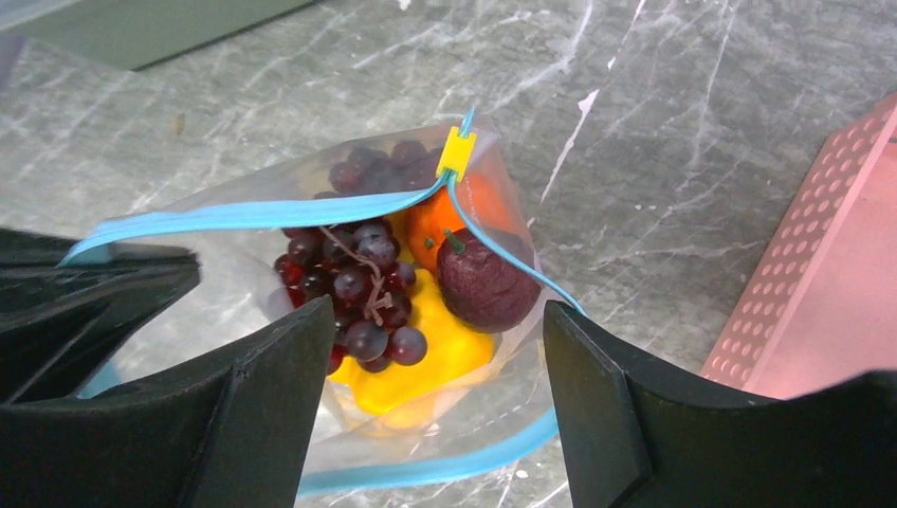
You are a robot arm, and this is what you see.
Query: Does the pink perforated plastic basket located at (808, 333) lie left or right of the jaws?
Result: Right, judging by the image.
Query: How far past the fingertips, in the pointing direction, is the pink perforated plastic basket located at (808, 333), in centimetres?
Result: Looks like 8.9cm.
